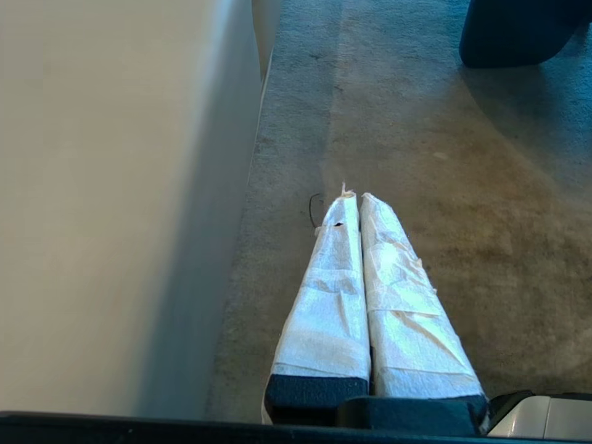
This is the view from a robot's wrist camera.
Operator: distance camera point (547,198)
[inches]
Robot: Estimated at 30.4 in.
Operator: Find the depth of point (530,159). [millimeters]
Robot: It's 810 mm away.
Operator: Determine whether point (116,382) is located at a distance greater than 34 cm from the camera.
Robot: No
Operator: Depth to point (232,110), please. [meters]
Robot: Depth: 0.440 m.
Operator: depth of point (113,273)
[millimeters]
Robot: About 273 mm from the camera.
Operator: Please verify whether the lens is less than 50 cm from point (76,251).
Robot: Yes
